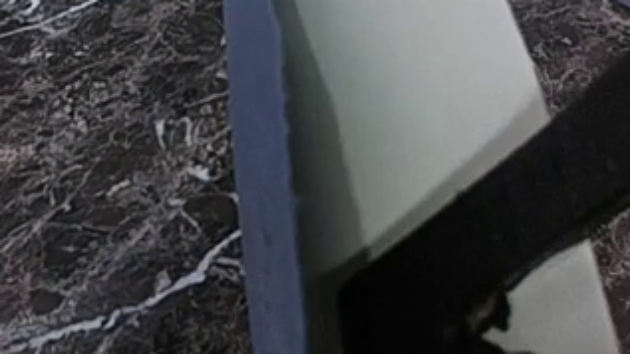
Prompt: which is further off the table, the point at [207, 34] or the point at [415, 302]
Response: The point at [415, 302]

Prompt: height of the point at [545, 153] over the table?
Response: Roughly 9.5 inches

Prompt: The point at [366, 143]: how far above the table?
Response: Roughly 8.9 inches

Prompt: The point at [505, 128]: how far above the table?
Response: Roughly 9.3 inches

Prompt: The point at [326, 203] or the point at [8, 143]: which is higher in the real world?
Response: The point at [326, 203]

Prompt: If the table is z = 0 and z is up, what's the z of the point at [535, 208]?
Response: Roughly 9.3 inches

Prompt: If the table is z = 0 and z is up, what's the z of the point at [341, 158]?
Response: Roughly 8.8 inches

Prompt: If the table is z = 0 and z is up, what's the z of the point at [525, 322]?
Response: Roughly 8.8 inches

